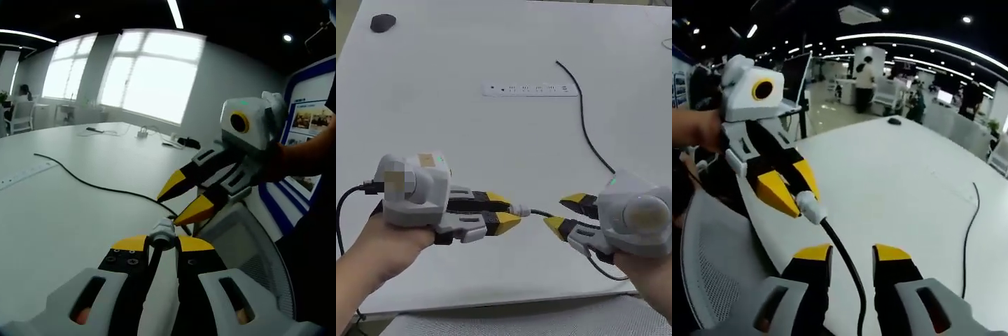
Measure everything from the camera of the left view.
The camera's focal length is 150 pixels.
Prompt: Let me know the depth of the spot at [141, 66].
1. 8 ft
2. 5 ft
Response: 1.

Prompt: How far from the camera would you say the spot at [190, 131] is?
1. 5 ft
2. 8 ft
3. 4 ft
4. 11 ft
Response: 2.

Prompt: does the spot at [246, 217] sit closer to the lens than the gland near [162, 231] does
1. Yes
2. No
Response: 2.

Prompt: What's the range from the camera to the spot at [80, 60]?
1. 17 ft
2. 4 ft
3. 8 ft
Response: 3.

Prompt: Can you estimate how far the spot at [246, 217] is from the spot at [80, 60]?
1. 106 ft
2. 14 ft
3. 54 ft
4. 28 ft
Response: 2.

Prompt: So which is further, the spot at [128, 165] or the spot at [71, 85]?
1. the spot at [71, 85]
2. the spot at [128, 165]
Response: 1.

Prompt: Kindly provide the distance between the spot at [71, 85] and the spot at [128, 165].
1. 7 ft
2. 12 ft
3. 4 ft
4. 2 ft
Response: 2.

